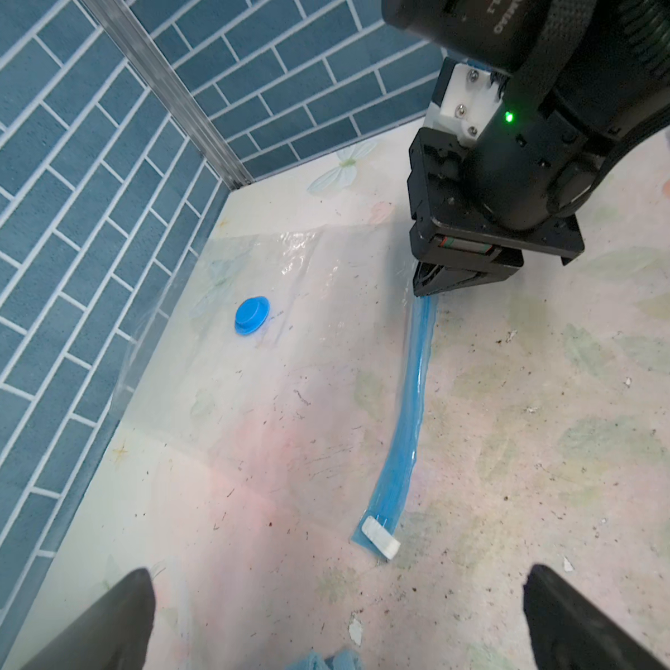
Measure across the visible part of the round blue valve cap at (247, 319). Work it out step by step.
True size ~ 5.0 cm
Edges: (239, 333), (262, 296)
Apparent size = sqrt((262 - 239)**2 + (333 - 296)**2) = 44 px
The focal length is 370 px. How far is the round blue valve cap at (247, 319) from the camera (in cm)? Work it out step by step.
Depth = focal length * true size / apparent size = 370 * 5.0 / 44 = 42.0 cm
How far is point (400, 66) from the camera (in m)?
0.508
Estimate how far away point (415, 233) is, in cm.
20.4
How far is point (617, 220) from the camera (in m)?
0.288
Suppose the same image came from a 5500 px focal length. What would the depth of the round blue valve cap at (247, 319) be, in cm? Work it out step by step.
Depth = focal length * true size / apparent size = 5500 * 5.0 / 44 = 625.0 cm
